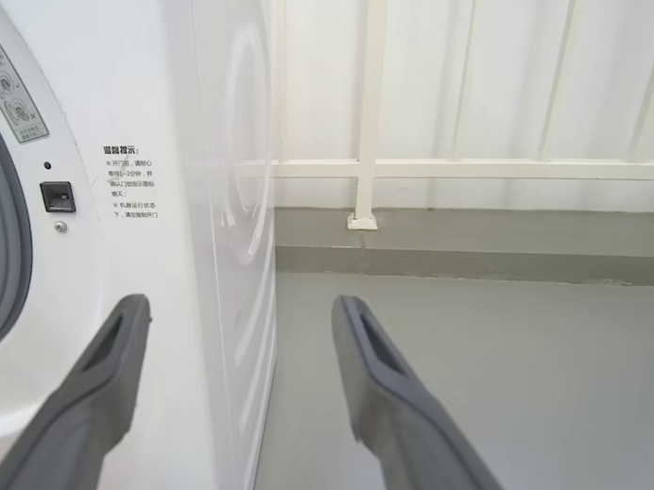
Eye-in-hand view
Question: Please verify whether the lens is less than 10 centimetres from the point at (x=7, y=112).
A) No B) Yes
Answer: A

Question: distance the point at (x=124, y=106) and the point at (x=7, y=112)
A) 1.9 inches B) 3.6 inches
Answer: B

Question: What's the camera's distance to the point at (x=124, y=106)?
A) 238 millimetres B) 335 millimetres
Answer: A

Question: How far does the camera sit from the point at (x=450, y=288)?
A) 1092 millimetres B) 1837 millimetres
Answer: A

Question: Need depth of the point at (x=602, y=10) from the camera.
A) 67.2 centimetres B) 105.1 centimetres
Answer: B

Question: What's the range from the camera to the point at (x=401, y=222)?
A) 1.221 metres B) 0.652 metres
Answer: A

